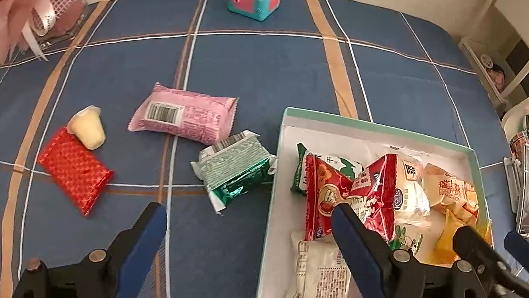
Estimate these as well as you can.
To get the pink packet @ (185, 117) sliding away from the red packet @ (348, 193), which side of it do I hit, left or right, camera view?
Answer:
Right.
In the camera view, does sliding the red packet @ (348, 193) toward the pink packet @ (185, 117) mean moving it right or left?
Answer:
Left.
To look directly at the green-rimmed white box @ (380, 130), should a person facing the camera head-on turn right or left?
Answer:
Left.
